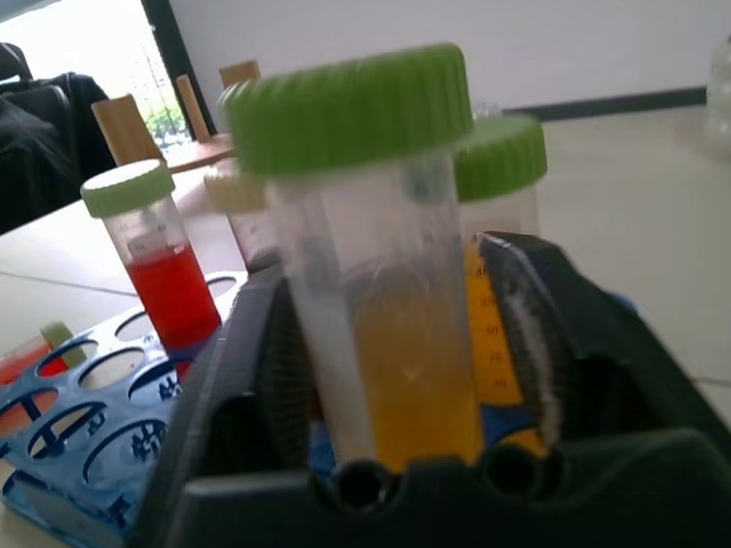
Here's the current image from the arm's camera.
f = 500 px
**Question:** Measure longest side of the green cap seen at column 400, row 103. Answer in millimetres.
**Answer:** 34 mm

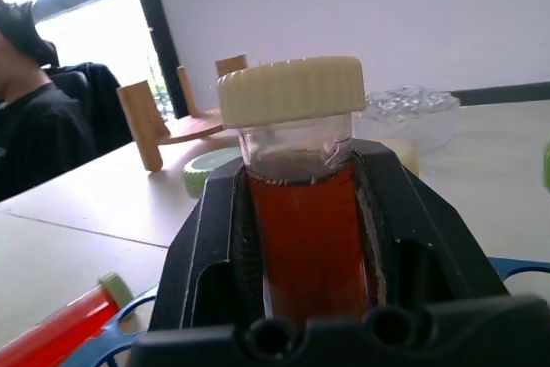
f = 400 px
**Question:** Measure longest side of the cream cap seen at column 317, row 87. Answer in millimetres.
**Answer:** 28 mm

